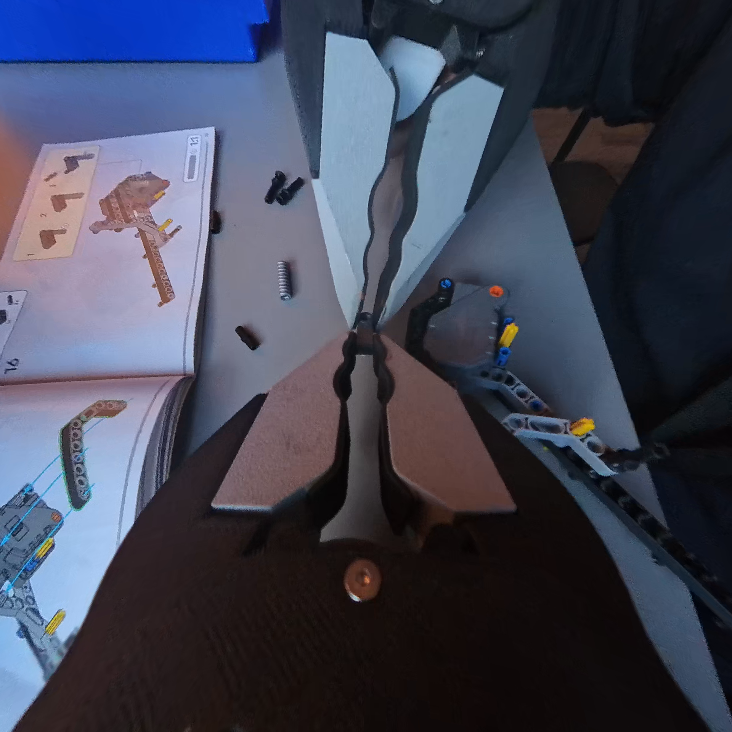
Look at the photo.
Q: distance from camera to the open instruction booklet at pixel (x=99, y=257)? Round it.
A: about 19 cm
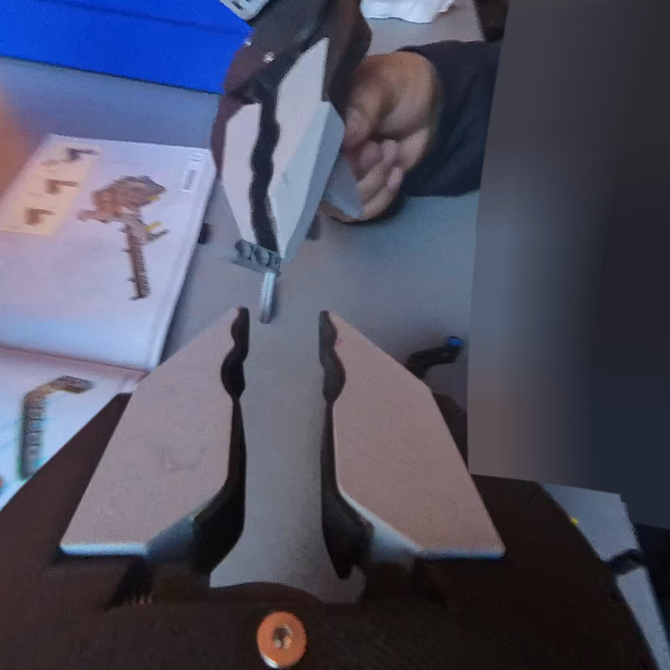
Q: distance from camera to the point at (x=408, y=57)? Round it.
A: about 25 cm
